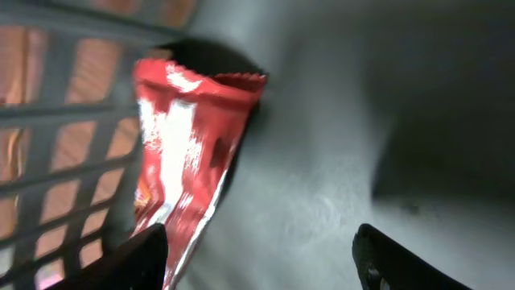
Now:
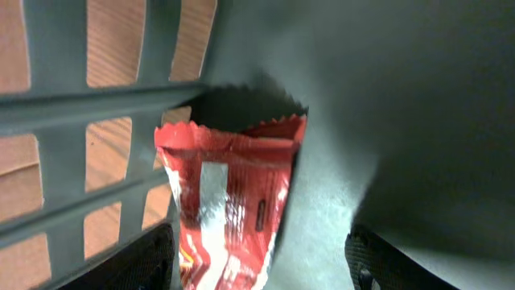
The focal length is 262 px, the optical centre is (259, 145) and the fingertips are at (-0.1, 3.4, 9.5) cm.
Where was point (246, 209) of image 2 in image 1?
[203, 146]
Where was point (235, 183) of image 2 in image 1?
[198, 121]
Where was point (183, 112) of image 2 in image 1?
[163, 53]
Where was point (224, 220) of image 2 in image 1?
[184, 152]
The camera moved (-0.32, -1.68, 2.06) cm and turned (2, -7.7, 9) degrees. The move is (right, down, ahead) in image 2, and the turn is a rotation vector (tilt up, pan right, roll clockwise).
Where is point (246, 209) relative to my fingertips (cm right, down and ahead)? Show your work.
Match in image 1: (203, 146)
Lens distortion: small
Corrected for the turn = (203, 146) rotated by (-2, 7.7, -9) degrees = (240, 161)
Parallax in y = 161 - 209 = -48 px
Pixels from centre = 161 - 145 = 16 px
Depth = (focal length · move down - pixels from centre · move ahead) / parallax = (262 · (-1.68) - 16 · 2.06) / (-48) = (-440.16 - 32.96) / (-48) = -473.12 / (-48) = 9.9 cm
Right of the camera = (x - centre x) · depth / focal length = (246 - 259) · 9.9 / 262 = -0.5 cm
Down from the camera = (y - centre y) · depth / focal length = (209 - 145) · 9.9 / 262 = 2.4 cm
From the fingertips = (right, down, depth) - fingertips = (-0.5, 2.4, 9.9) - (-0.1, 3.4, 9.5) = (-0.4, -1.0, 0.4) cm
Between the fingers? maybe
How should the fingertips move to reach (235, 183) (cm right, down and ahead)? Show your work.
Match in image 1: (198, 121)
Lens distortion: small
Corrected for the turn = (198, 121) rotated by (-2, 7.7, -9) degrees = (232, 137)
Parallax in y = 137 - 183 = -46 px
Pixels from centre = 137 - 145 = -8 px
Depth = (focal length · move down - pixels from centre · move ahead) / parallax = (262 · (-1.68) - (-8) · 2.06) / (-46) = (-440.16 - (-16.48)) / (-46) = -423.68 / (-46) = 9.2 cm
Right of the camera = (x - centre x) · depth / focal length = (235 - 259) · 9.2 / 262 = -0.8 cm
Down from the camera = (y - centre y) · depth / focal length = (183 - 145) · 9.2 / 262 = 1.3 cm
From the fingertips = (right, down, depth) - fingertips = (-0.8, 1.3, 9.2) - (-0.1, 3.4, 9.5) = (-0.7, -2.1, -0.3) cm
Between the fingers? no
